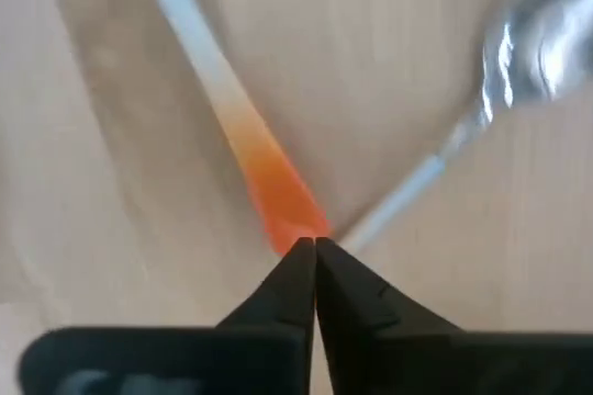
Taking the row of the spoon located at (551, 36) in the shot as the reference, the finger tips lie below it.
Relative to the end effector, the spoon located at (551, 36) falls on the right.
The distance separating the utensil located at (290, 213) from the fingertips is 2.1 cm.
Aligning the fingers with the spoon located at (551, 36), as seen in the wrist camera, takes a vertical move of 6.4 cm up.
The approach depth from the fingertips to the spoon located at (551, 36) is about 3.1 cm.
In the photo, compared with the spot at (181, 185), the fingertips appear lower.
